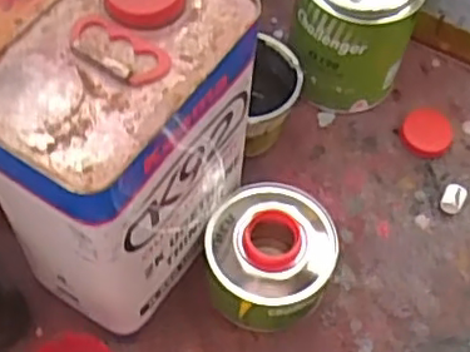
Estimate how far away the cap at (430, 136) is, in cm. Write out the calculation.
Edge pixels: (399, 132), (453, 132)
Physical size ≈ 5.1 cm
Apparent size = 453 - 399 = 54 px
Focal length ≈ 760 px
Depth = focal length × physical size / apparent size = 760 × 5.1 / 54 = 71.8 cm
